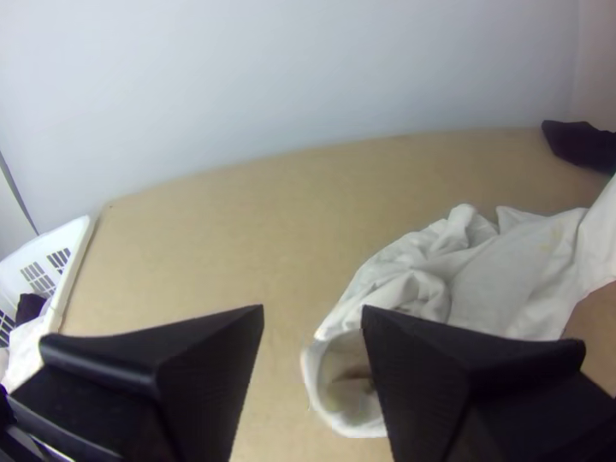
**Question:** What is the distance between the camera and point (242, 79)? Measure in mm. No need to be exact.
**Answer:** ~519 millimeters

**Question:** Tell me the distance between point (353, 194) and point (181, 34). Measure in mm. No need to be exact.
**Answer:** ~446 millimeters

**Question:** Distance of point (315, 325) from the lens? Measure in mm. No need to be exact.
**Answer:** ~260 millimeters

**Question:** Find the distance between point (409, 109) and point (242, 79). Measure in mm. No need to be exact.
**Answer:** ~387 millimeters

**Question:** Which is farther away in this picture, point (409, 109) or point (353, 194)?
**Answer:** point (409, 109)

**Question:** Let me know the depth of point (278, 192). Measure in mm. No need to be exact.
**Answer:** ~434 millimeters

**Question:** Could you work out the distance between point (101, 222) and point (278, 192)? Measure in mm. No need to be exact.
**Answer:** ~329 millimeters

